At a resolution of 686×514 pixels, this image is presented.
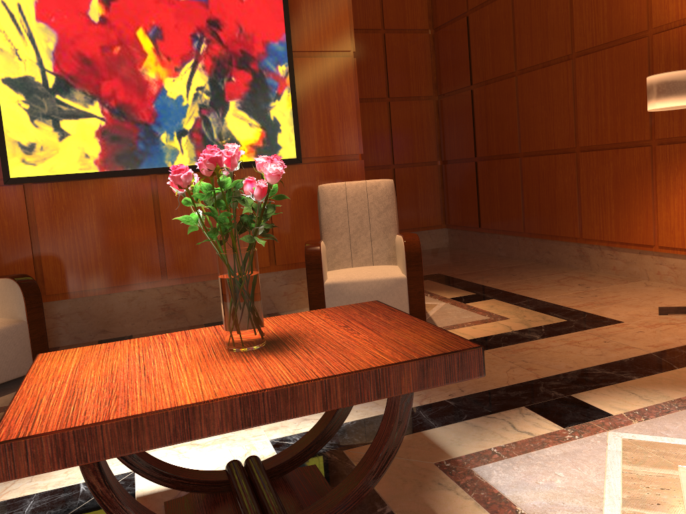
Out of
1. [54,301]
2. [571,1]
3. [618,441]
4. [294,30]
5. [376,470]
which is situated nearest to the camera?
[376,470]

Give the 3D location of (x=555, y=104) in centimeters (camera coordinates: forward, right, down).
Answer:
(537, 192, -116)

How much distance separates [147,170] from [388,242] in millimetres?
1745

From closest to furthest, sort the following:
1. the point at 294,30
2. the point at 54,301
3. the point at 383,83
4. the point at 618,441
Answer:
the point at 618,441
the point at 54,301
the point at 294,30
the point at 383,83

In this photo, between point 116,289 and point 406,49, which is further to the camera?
point 406,49

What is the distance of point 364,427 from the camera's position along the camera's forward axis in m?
2.39

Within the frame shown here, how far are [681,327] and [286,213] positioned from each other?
2.71 metres

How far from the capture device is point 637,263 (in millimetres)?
4744

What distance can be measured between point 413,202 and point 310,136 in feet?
9.81

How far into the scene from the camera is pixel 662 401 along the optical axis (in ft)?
7.90

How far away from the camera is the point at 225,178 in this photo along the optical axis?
1704 millimetres

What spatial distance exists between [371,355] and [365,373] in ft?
0.39

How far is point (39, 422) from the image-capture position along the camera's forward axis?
129 cm

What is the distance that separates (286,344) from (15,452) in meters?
0.74

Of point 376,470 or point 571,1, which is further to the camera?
point 571,1

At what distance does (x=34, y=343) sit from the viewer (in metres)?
3.34

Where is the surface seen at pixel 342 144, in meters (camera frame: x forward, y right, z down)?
(4.64, 0.00, -0.69)

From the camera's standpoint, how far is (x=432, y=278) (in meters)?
5.47

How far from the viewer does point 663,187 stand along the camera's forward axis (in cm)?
437

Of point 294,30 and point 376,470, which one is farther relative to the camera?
point 294,30

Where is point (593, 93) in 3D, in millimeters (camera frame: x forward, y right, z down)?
(4912, 2076, -1159)

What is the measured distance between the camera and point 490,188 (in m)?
6.46

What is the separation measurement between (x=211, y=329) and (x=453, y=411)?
1103 millimetres
